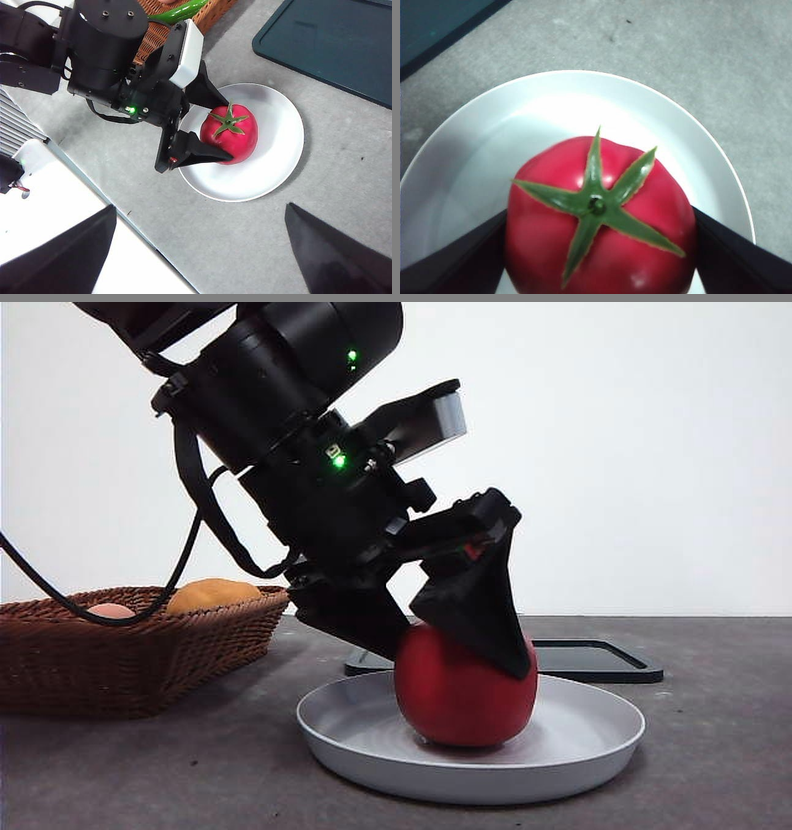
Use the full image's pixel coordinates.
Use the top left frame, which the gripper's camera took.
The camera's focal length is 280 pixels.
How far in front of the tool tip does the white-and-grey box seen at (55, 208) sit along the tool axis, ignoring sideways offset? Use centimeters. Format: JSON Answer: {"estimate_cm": 29.6}
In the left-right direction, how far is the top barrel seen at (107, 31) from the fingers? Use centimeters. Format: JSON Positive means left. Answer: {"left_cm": 7.1}
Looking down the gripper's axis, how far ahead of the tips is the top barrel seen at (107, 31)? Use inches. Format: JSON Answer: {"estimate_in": 4.9}
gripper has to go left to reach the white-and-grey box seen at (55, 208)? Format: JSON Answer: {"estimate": true}
